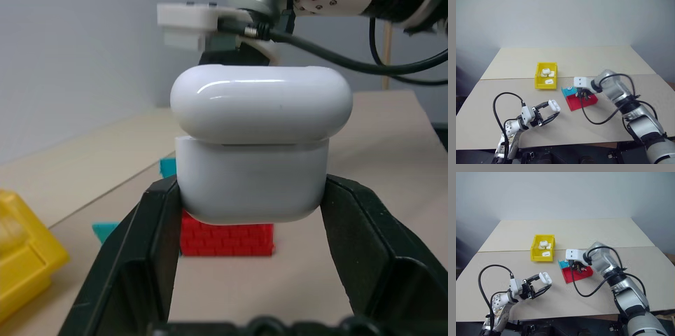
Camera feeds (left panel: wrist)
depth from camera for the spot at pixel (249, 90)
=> Approx. 0.070 meters
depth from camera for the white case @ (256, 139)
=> Approx. 0.076 meters
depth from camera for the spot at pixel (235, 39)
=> Approx. 0.186 meters
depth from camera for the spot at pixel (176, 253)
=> Approx. 0.084 meters
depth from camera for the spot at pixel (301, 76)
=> Approx. 0.072 meters
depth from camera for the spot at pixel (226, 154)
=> Approx. 0.081 meters
